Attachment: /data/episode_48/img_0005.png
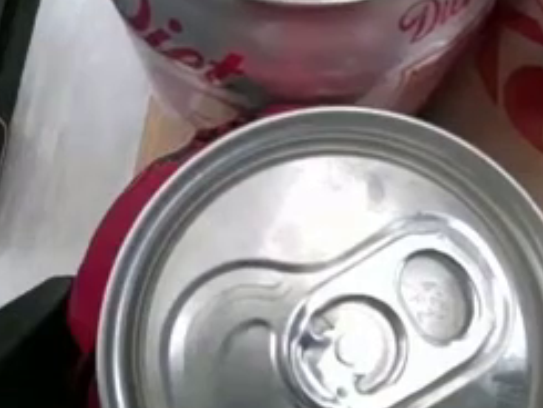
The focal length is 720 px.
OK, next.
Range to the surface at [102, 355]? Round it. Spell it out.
eight centimetres
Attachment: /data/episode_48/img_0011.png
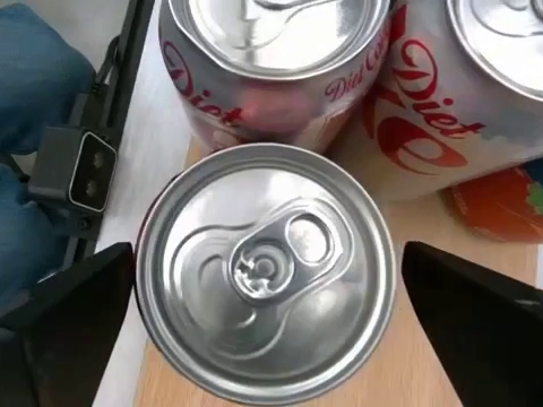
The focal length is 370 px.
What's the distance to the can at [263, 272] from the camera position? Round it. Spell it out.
nine centimetres
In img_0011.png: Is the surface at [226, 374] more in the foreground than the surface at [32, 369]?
no
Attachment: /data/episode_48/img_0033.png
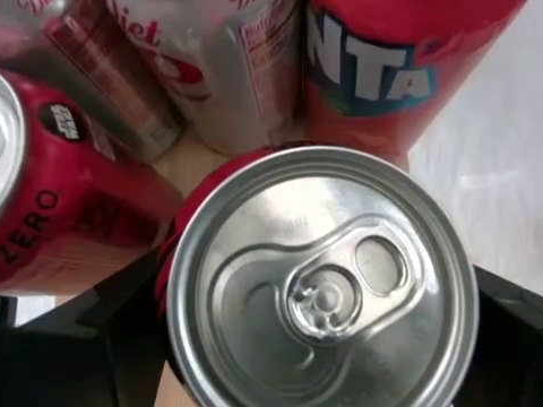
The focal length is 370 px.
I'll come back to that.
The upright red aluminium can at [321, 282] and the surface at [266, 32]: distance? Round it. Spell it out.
eight centimetres
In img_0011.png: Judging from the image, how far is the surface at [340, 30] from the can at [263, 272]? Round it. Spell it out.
six centimetres
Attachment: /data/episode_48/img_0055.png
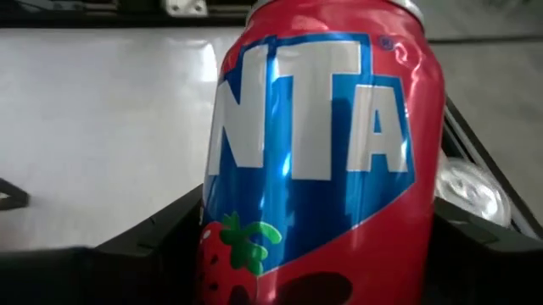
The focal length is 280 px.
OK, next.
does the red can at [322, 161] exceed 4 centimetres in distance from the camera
yes
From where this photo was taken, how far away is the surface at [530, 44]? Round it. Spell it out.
two hundred twenty-nine centimetres
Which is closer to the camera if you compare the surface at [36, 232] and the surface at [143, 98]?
the surface at [36, 232]
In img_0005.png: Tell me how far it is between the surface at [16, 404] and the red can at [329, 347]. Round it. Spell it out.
three centimetres
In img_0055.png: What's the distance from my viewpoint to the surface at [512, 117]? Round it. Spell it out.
one hundred seventy-six centimetres
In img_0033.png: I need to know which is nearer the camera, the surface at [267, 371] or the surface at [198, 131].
the surface at [267, 371]
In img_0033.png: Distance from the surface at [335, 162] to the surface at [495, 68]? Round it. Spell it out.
twenty-five centimetres
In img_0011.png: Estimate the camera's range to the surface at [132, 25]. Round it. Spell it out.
twenty-seven centimetres
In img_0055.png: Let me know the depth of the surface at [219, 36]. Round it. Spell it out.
forty centimetres
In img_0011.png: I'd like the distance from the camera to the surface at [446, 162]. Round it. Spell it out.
twelve centimetres
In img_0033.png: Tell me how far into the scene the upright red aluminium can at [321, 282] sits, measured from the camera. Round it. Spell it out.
seven centimetres
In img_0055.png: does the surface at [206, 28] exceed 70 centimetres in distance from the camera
no
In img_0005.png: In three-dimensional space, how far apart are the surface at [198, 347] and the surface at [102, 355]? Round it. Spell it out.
one centimetre
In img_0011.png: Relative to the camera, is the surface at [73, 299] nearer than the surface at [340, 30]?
yes
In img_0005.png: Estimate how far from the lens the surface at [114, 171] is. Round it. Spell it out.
twenty-five centimetres
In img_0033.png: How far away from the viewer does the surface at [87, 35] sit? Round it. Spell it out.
twelve centimetres
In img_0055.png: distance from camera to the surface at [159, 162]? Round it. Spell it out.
twenty-nine centimetres
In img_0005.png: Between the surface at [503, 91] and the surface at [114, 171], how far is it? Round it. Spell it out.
fifteen centimetres
